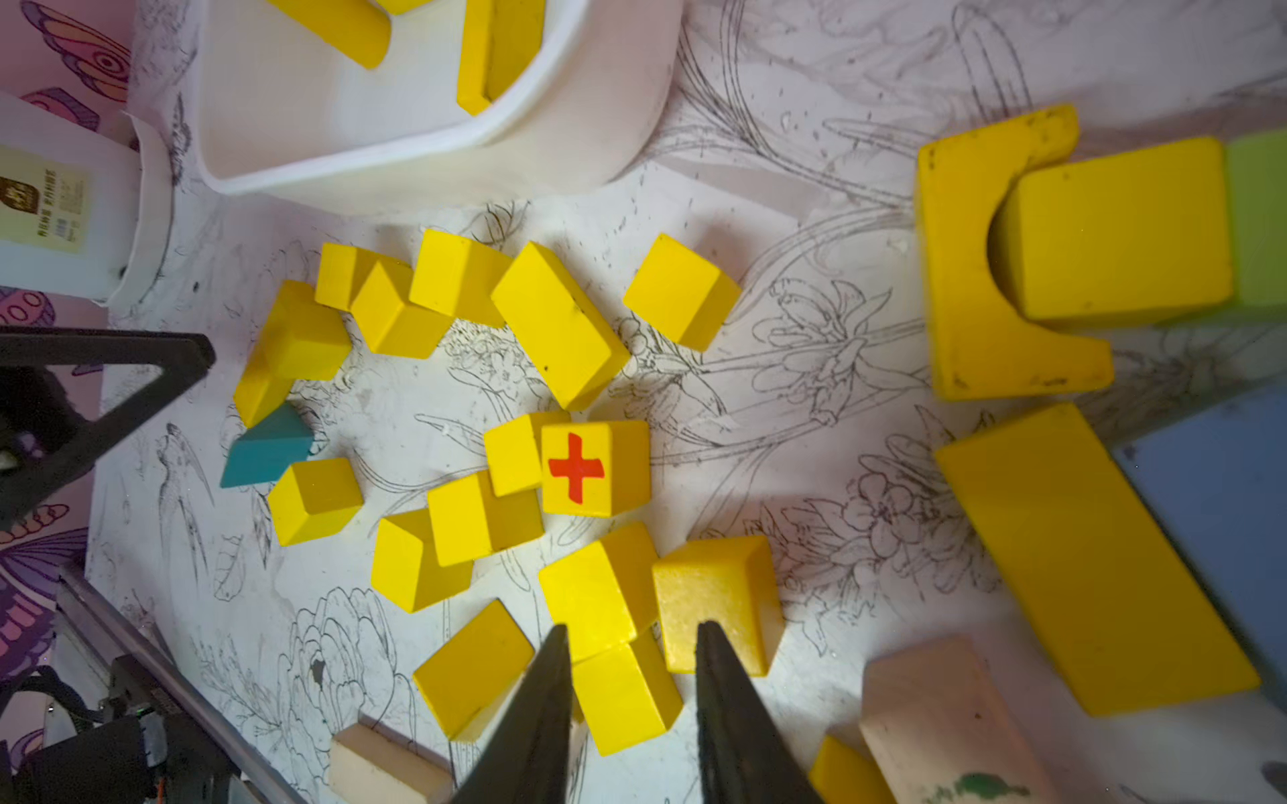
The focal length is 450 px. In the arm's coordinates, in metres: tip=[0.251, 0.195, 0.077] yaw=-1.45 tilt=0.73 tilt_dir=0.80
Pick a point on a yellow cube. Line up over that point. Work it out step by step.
Yellow cube: pixel (626, 703)
Spot straight below the gripper: (701, 596)
Offset right in the picture ≈ -0.033 m
Offset up in the picture ≈ -0.042 m
Picture right, in the arm's axes = (cos(yaw), sin(yaw)) = (cos(-1.45), sin(-1.45)) = (0.121, -0.993)
Picture up, in the arm's axes = (-sin(yaw), cos(yaw)) = (0.993, 0.121)
Move = offset right × picture right + offset up × picture up = -0.033 × (0.121, -0.993) + (-0.042) × (0.993, 0.121) = (-0.046, 0.028) m
New position = tip + move = (0.251, 0.195) + (-0.046, 0.028) = (0.205, 0.223) m
Length of the move = √((-0.046)² + 0.028²) = 0.054 m
Lined up already (within 0.02 m)? 0.054 ≥ 0.02, so no
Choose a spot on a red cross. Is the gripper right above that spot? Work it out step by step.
Red cross: pixel (586, 471)
Spot straight below the gripper: (701, 596)
Offset right in the picture ≈ -0.039 m
Offset up in the picture ≈ 0.032 m
Picture right, in the arm's axes = (cos(yaw), sin(yaw)) = (cos(-1.45), sin(-1.45)) = (0.121, -0.993)
Picture up, in the arm's axes = (-sin(yaw), cos(yaw)) = (0.993, 0.121)
Move = offset right × picture right + offset up × picture up = -0.039 × (0.121, -0.993) + 0.032 × (0.993, 0.121) = (0.027, 0.043) m
New position = tip + move = (0.251, 0.195) + (0.027, 0.043) = (0.278, 0.238) m
Length of the move = √(0.027² + 0.043²) = 0.051 m
Lined up (within 0.02 m)? 0.051 ≥ 0.02, so no
